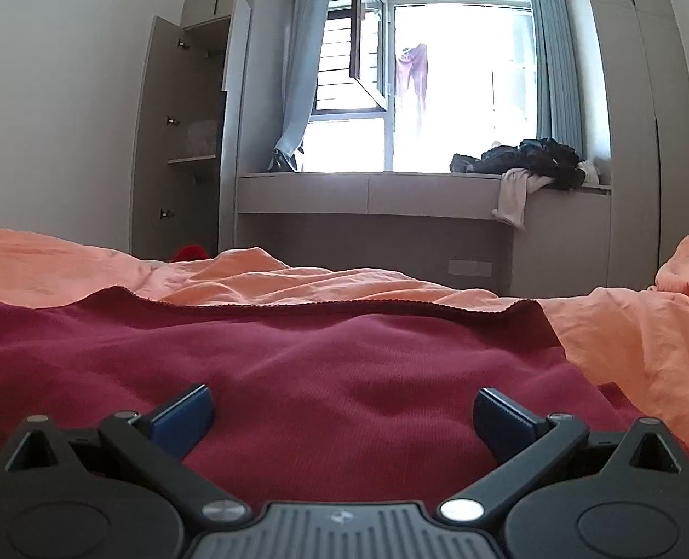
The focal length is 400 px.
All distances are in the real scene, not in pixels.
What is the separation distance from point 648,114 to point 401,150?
1.597 m

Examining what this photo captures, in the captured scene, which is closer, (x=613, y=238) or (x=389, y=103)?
(x=613, y=238)

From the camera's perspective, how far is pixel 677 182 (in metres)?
1.431

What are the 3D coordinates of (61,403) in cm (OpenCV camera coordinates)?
(-10.9, 4.6, 12.3)

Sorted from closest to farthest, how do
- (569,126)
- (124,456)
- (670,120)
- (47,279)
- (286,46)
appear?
(124,456), (47,279), (670,120), (569,126), (286,46)

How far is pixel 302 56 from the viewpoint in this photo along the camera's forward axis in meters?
2.304

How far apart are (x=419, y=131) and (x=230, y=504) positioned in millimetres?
2839

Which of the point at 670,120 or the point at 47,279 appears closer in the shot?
the point at 47,279

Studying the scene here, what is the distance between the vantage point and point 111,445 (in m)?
0.068

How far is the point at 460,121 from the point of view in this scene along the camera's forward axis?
2.544 meters

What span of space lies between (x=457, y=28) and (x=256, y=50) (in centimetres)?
147.1

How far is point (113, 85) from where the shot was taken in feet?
5.627

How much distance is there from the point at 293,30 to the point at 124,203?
157.0 cm

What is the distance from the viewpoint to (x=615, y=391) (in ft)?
0.729

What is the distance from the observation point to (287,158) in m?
2.154

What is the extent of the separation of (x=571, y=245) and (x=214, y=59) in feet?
8.146

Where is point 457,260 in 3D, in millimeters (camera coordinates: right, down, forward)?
(652, -112, 2289)

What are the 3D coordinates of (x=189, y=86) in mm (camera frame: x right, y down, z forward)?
(-983, -1241, 2251)

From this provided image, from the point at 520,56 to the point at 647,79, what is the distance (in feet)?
3.749

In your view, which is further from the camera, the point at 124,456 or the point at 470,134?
the point at 470,134

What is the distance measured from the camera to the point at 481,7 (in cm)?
225.2

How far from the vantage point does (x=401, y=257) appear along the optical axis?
2.368 metres

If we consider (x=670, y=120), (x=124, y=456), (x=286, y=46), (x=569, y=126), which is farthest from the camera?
(x=286, y=46)
